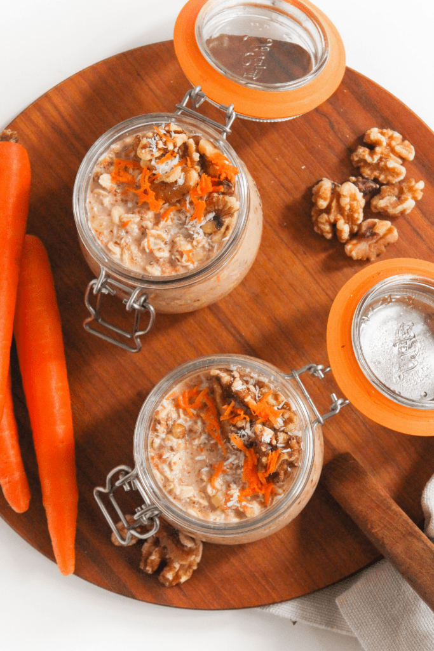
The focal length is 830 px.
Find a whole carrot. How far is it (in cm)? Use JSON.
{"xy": [47, 397], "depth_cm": 46.5}
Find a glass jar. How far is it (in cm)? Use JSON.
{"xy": [203, 524], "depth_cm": 41.3}
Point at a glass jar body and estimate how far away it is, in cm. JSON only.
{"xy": [198, 277], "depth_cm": 41.6}
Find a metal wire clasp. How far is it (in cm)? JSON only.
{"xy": [130, 305], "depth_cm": 42.1}
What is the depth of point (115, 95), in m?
0.479
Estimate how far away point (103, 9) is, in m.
0.521
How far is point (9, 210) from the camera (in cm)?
46.6
